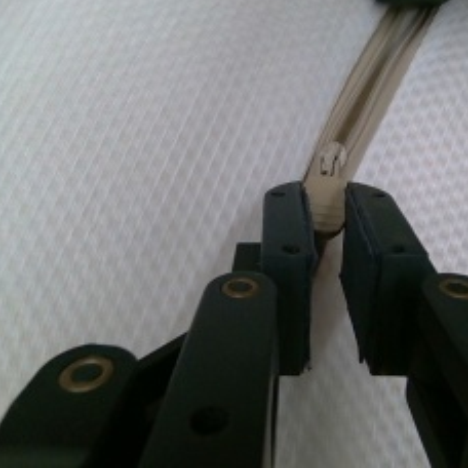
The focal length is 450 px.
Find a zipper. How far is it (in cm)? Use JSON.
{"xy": [378, 70], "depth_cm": 13.0}
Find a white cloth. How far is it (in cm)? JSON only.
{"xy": [126, 95], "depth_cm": 12.3}
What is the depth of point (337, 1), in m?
0.137
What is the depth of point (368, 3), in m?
0.138
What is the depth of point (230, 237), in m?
0.114
